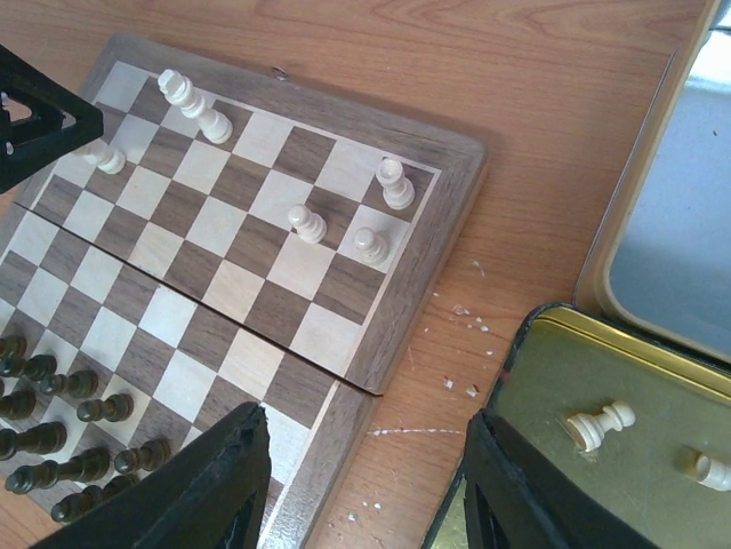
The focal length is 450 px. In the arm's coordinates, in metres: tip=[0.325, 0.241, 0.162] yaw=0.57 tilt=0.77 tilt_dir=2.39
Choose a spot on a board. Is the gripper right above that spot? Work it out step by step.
Board: pixel (194, 211)
Where the gripper would land: (440, 404)
Error right in the image ≈ -0.140 m
Error up in the image ≈ 0.112 m
Image right, in the arm's axes = (cos(yaw), sin(yaw)) = (cos(0.57), sin(0.57)) = (0.842, 0.540)
Image up, in the arm's axes = (-sin(yaw), cos(yaw)) = (-0.540, 0.842)
Move = error right × image right + error up × image up = -0.140 × (0.842, 0.540) + 0.112 × (-0.540, 0.842) = (-0.178, 0.019) m
Target = tip + move = (0.325, 0.241) + (-0.178, 0.019) = (0.147, 0.260) m
Distance to move = √((-0.178)² + 0.019²) = 0.179 m
Lined up (within 0.02 m)? 0.179 ≥ 0.02, so no
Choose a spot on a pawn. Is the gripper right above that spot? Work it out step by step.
Pawn: pixel (587, 429)
Where the gripper would land: (440, 404)
Error right in the image ≈ 0.068 m
Error up in the image ≈ -0.011 m
Image right, in the arm's axes = (cos(yaw), sin(yaw)) = (cos(0.57), sin(0.57)) = (0.842, 0.540)
Image up, in the arm's axes = (-sin(yaw), cos(yaw)) = (-0.540, 0.842)
Move = error right × image right + error up × image up = 0.068 × (0.842, 0.540) + (-0.011) × (-0.540, 0.842) = (0.063, 0.027) m
Target = tip + move = (0.325, 0.241) + (0.063, 0.027) = (0.388, 0.268) m
Distance to move = √(0.063² + 0.027²) = 0.069 m
Lined up (within 0.02 m)? 0.069 ≥ 0.02, so no
